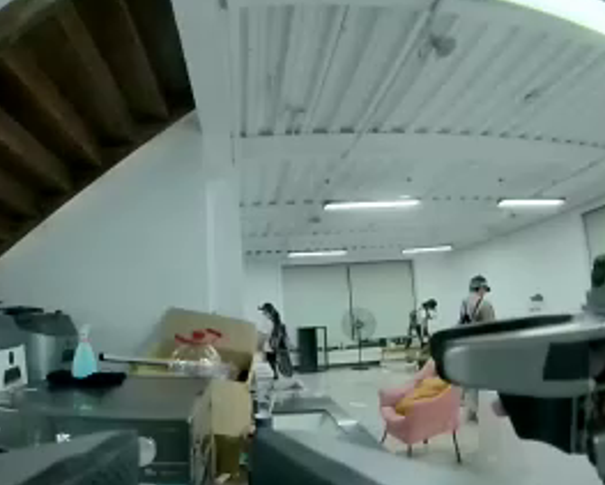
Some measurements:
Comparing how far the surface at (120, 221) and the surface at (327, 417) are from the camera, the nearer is the surface at (327, 417).
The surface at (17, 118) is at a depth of 1.31 meters.
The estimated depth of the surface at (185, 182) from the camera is 2.24 meters.
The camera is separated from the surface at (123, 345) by 1.92 meters.
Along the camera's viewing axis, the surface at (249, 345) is 1.98 meters out.
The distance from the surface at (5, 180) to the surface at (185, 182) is 1.15 meters.
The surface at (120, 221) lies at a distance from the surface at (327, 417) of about 1.73 meters.
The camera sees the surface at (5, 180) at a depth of 1.48 meters.
